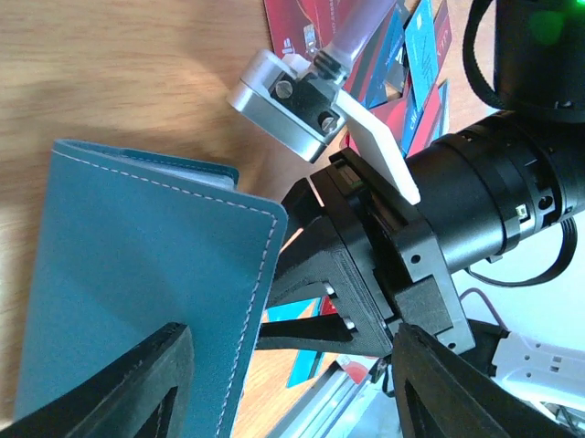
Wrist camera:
Query: I want to know how far the point at (366,72) is from the camera.
1) 38.4cm 2) 23.9cm 3) 9.2cm 4) 14.8cm
Result: 2
Query: At what distance from the camera does the point at (36,362) appear?
1) 11.4cm 2) 17.5cm
Result: 1
Query: Compare the point at (197,92) with the point at (516,327): which one is closer to the camera?
1) the point at (197,92) 2) the point at (516,327)
Result: 1
Query: What's the depth of the point at (394,115) in this frame?
1) 77.9cm 2) 29.1cm 3) 47.6cm 4) 127.3cm
Result: 2
Query: For the log: distance between the point at (366,72) and the point at (197,92)?
1) 57.0cm 2) 13.5cm 3) 21.9cm 4) 35.3cm
Result: 2
Query: What's the range from the camera to the point at (525,293)?
1) 49.5cm 2) 24.9cm 3) 35.1cm 4) 69.9cm
Result: 4
Query: how far is it the point at (36,362) to the point at (269,192)
1) 21.3cm 2) 12.8cm 3) 4.6cm 4) 7.7cm
Result: 2
Query: Find the distance between the point at (269,192) and the camera.
1) 20.3cm 2) 31.6cm
Result: 1
